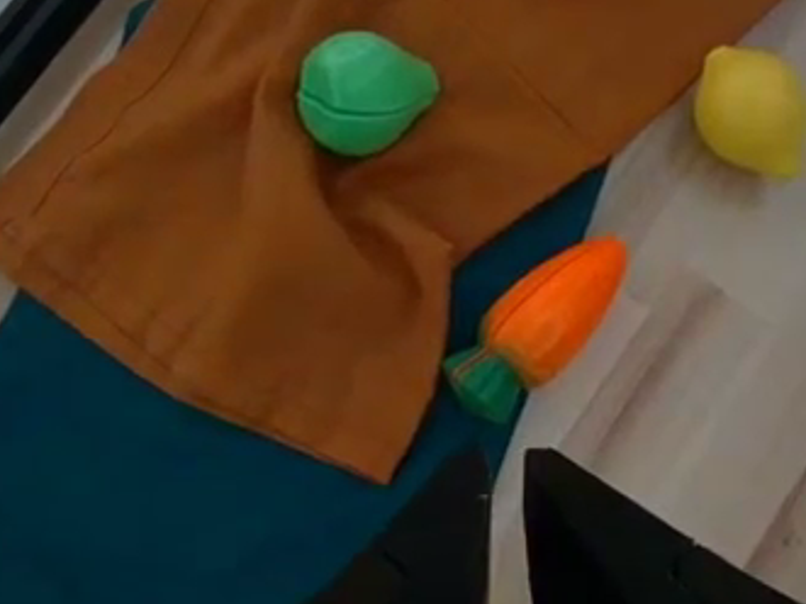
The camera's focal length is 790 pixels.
**Set the gripper width for the green fruit located at 368,84: how wide is it? No need to be exact.**
Somewhere near 5 centimetres.

